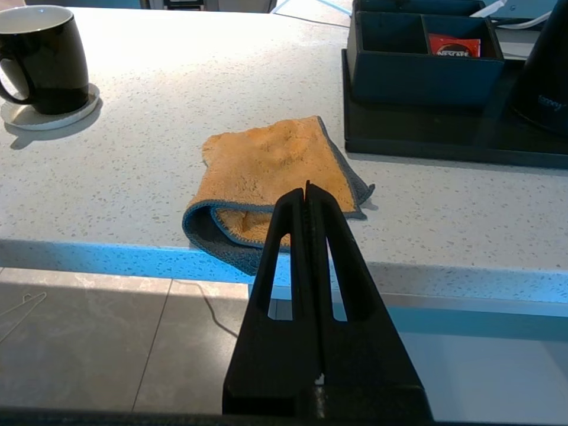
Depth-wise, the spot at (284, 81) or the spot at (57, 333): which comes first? the spot at (284, 81)
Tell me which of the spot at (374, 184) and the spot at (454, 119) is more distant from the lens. the spot at (454, 119)
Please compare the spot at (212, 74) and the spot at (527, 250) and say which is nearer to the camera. the spot at (527, 250)
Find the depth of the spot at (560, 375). approximately 112.4 centimetres
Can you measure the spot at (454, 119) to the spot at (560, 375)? approximately 109.9 centimetres
